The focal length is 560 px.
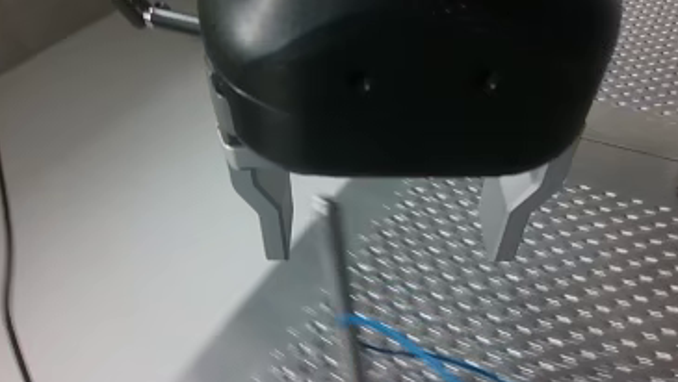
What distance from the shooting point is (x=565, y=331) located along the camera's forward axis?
360 millimetres

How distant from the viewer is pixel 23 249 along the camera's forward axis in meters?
1.49

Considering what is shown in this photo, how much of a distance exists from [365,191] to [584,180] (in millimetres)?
183

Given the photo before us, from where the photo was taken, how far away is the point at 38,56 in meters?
2.40

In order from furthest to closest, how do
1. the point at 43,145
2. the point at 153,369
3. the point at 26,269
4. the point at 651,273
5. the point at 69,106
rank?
the point at 69,106 → the point at 43,145 → the point at 26,269 → the point at 153,369 → the point at 651,273

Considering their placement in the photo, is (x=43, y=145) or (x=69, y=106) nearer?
(x=43, y=145)

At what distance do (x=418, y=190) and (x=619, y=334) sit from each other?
0.630 ft

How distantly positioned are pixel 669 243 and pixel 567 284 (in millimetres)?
88

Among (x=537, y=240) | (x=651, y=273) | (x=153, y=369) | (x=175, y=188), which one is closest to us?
(x=651, y=273)

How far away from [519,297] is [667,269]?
107 millimetres

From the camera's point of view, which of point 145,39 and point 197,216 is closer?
point 197,216

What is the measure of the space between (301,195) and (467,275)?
168 mm

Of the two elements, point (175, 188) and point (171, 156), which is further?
point (171, 156)

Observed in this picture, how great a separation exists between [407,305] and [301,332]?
0.248ft

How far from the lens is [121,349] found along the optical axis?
1.20 metres

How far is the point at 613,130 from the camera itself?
51.9cm

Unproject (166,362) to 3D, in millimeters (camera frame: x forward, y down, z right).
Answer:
(1160, 356, -357)

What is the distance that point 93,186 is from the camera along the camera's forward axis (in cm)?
166.9

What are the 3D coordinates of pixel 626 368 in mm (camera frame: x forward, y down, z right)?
(336, 108, 175)

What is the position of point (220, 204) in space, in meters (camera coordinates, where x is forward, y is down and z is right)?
(1.536, 0.038, -0.322)

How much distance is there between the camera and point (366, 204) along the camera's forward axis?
47.3cm

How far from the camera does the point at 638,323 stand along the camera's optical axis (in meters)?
0.36

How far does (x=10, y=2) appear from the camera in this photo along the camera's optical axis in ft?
7.46
